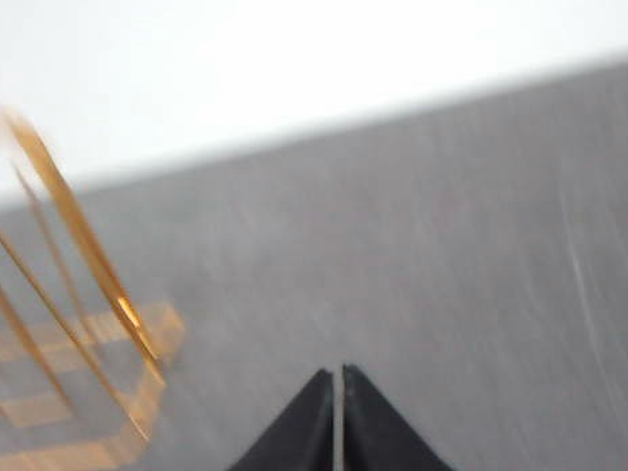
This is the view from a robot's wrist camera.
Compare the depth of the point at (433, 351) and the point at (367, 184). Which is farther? It's the point at (367, 184).
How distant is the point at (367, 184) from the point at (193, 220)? I'd say 16.8 cm.
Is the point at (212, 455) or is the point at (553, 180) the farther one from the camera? My answer is the point at (553, 180).
